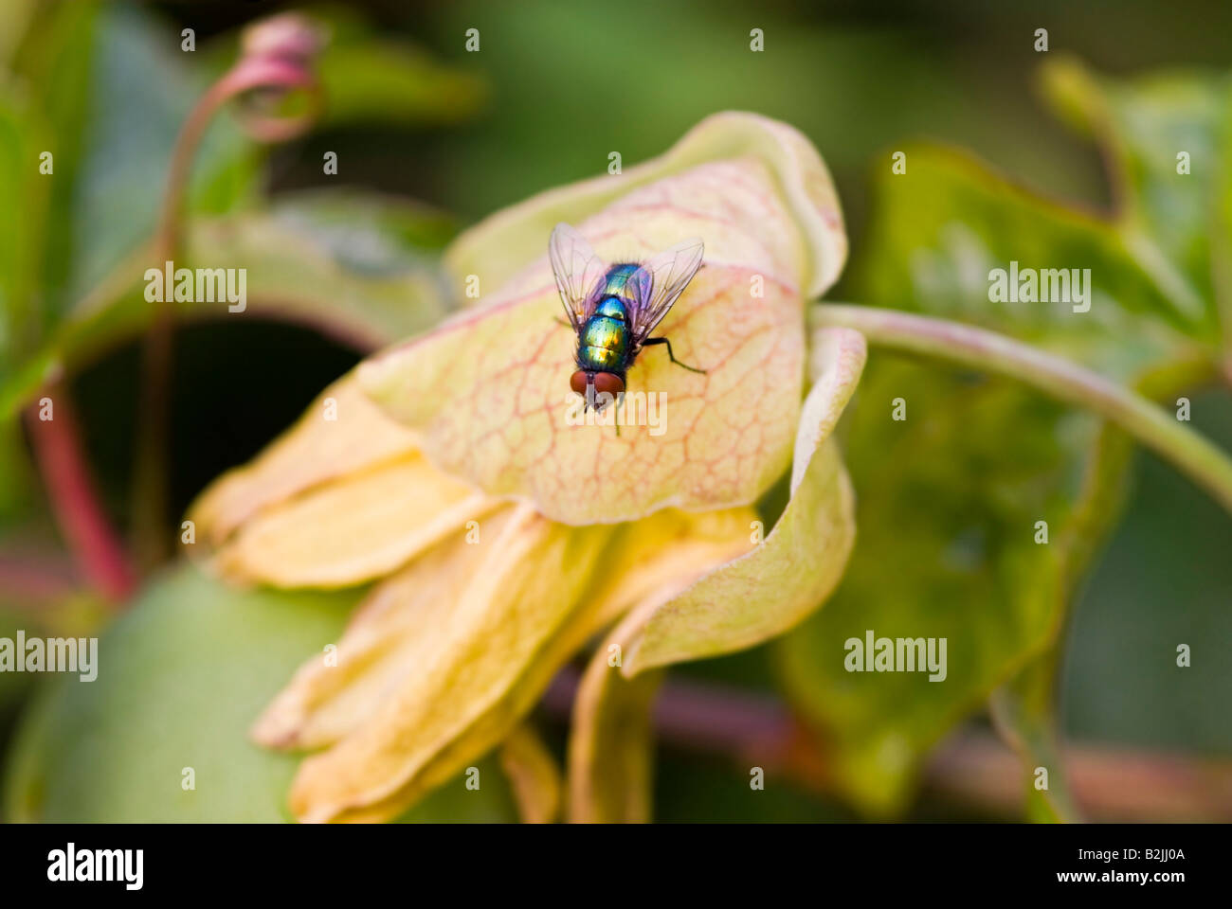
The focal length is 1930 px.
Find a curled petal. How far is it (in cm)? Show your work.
Position in the image: (468, 650)
Endpoints: (295, 787), (746, 510)
Apparent size = sqrt((746 - 295)^2 + (787 - 510)^2) = 529 px
Real size ≈ 3.0 cm
Depth = focal length * real size / apparent size = 1930 * 3.0 / 529 = 10.9 cm
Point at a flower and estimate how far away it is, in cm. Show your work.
Position in the image: (561, 492)
Endpoints: (295, 813), (832, 187)
Apparent size = sqrt((832 - 295)^2 + (813 - 187)^2) = 825 px
Real size ≈ 4.7 cm
Depth = focal length * real size / apparent size = 1930 * 4.7 / 825 = 11.0 cm
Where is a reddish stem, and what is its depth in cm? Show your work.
Position in the image: (77, 496)
Endpoints: (45, 393), (116, 600)
Apparent size = sqrt((116 - 45)^2 + (600 - 393)^2) = 219 px
Real size ≈ 1.7 cm
Depth = focal length * real size / apparent size = 1930 * 1.7 / 219 = 15.0 cm
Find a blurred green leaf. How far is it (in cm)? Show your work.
Position in the image: (939, 561)
Endpoints: (854, 797), (1005, 383)
Apparent size = sqrt((1005 - 854)^2 + (797 - 383)^2) = 441 px
Real size ≈ 3.1 cm
Depth = focal length * real size / apparent size = 1930 * 3.1 / 441 = 13.6 cm
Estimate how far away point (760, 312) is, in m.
0.107
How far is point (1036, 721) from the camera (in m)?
0.120
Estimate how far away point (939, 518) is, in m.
0.136
